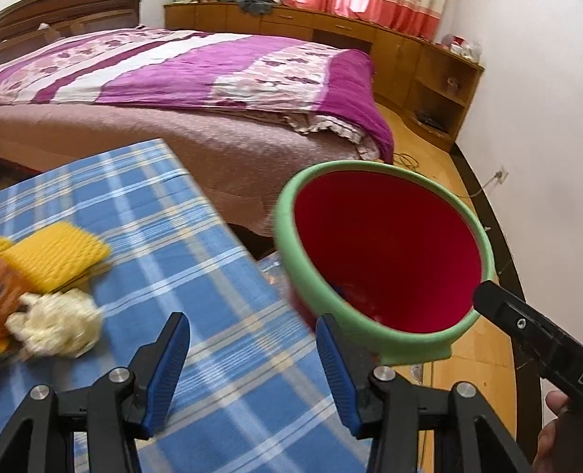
the surface at column 267, row 240 to the surface at column 27, row 320 straight line (cm): 70
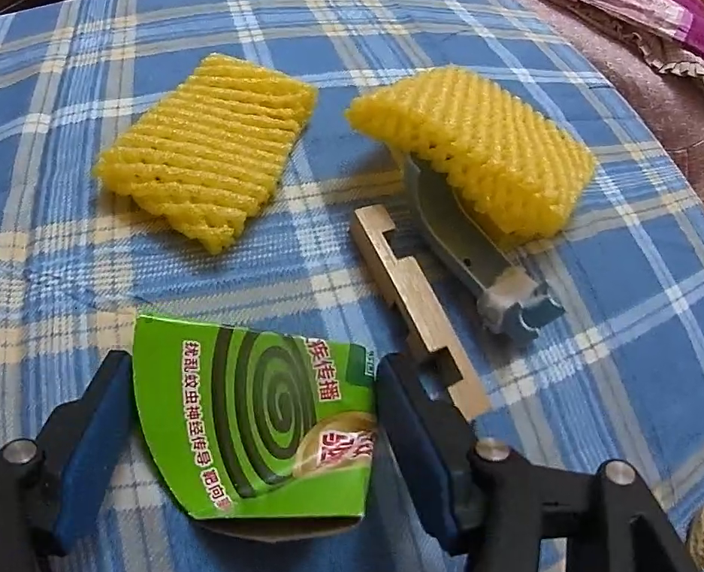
the surface at column 326, row 297 to the surface at column 433, row 301 straight line (cm): 3
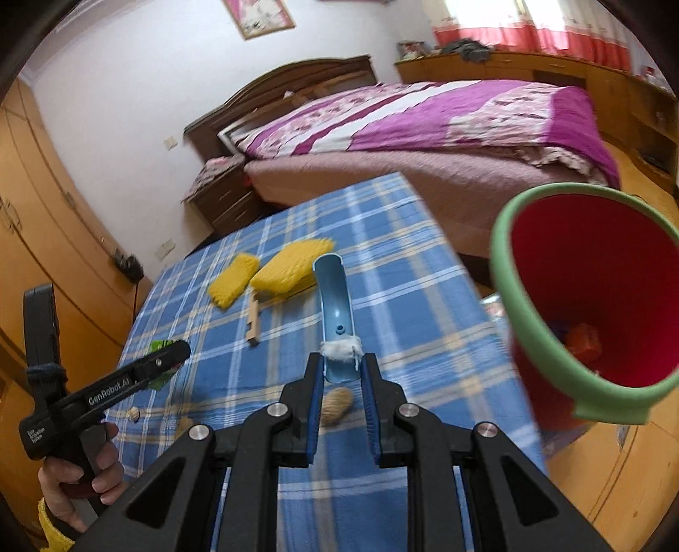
the surface at column 257, row 252 to the surface at column 177, row 314 straight line (cm): 17
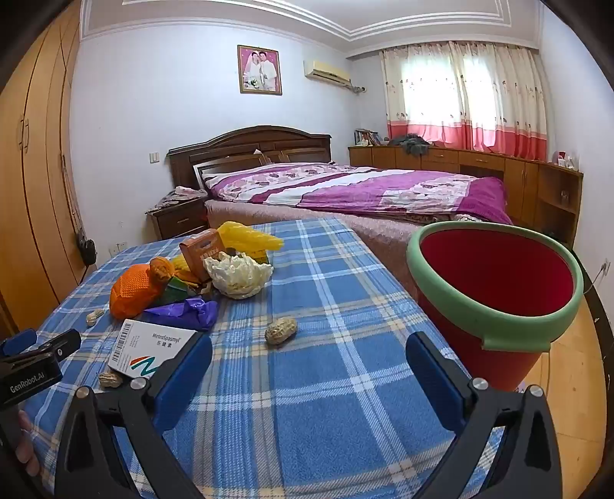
the surface at column 164, row 316 to the surface at column 201, row 77 straight line (cm): 252
